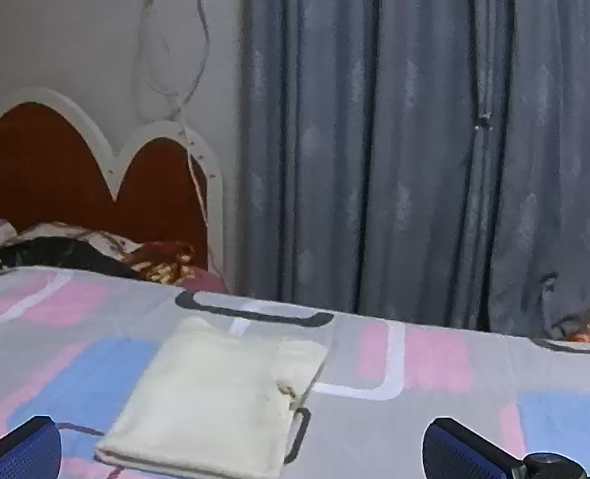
<question>Which is the closer of the two, point x=145, y=130 or point x=307, y=476?</question>
<answer>point x=307, y=476</answer>
<question>How much distance separates the camera from point x=400, y=225, in cm? Leave out the unit.</question>
<answer>167</answer>
<question>From the camera's viewpoint, is point x=516, y=427 closer in than point x=561, y=38? Yes or no?</question>
<answer>yes</answer>
<question>Of point x=490, y=74 and point x=139, y=293, which has the smaller depth?</question>
<answer>point x=139, y=293</answer>
